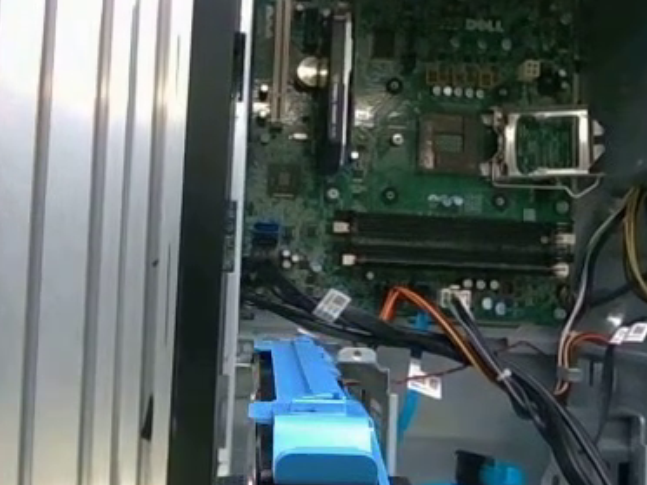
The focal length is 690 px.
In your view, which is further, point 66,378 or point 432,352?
point 66,378

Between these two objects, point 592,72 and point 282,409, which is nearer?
point 282,409

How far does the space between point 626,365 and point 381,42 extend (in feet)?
0.83

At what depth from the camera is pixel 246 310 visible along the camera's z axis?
0.45 metres

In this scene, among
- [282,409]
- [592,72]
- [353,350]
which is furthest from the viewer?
[592,72]

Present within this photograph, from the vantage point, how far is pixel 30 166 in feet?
1.49

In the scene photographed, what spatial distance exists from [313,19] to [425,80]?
8.5 centimetres

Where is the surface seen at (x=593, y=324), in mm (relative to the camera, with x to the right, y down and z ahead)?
(181, 55, 481)

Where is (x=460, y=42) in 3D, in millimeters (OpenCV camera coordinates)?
(92, -136, 478)

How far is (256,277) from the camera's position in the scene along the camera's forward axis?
411mm

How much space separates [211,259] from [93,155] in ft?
0.69

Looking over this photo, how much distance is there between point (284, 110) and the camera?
45.7 centimetres

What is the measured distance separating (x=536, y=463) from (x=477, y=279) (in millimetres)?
130

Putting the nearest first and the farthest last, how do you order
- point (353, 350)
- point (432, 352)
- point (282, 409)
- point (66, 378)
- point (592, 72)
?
point (282, 409), point (353, 350), point (432, 352), point (66, 378), point (592, 72)

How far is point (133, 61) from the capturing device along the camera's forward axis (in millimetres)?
469

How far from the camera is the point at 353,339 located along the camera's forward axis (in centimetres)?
39.9

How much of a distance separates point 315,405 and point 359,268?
1.035ft

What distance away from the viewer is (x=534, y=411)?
40.5cm

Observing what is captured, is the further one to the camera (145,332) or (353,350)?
(145,332)

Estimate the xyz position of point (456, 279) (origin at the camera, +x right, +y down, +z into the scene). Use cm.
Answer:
(8.6, 2.4, 46.1)

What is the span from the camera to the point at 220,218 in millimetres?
295

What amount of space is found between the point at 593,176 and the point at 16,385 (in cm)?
40.4

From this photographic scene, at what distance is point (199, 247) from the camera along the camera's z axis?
29.3 cm
